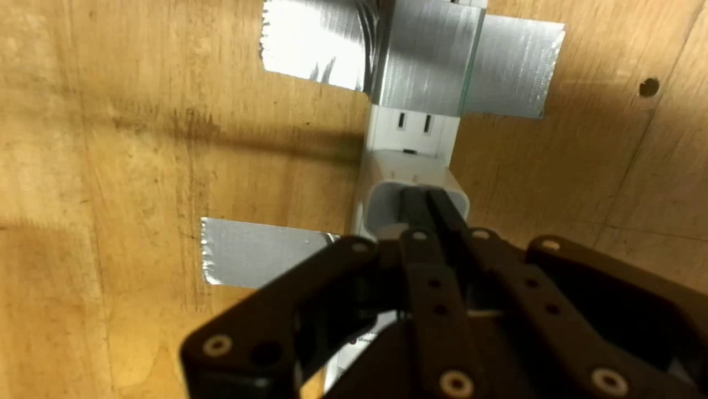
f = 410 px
The spot at column 108, row 306 sits 28 cm from the camera.
The spot at column 140, row 206 sits 25 cm from the camera.
The spot at column 560, row 174 sits 24 cm from the camera.
The depth of the spot at column 522, row 220 is 25 cm.
The camera sees the spot at column 78, row 281 at a depth of 27 cm.
